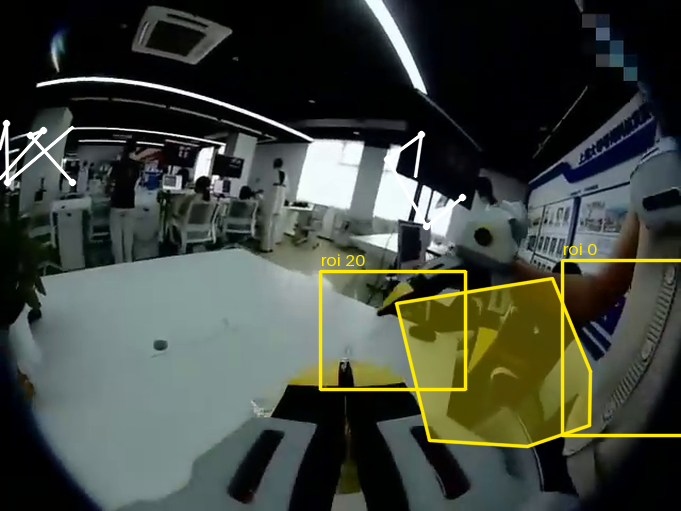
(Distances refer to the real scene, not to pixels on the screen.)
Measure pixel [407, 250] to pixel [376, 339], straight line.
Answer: Close to 44.5 cm.
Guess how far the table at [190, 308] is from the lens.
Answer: Approximately 54.8 cm.
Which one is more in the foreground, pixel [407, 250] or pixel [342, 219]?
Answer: It's pixel [407, 250].
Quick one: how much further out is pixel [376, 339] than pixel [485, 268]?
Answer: Pixel [376, 339] is 42.2 cm farther back.
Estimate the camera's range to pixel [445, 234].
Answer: About 427.3 cm from the camera.
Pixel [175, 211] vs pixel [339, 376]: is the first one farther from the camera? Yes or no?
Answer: yes
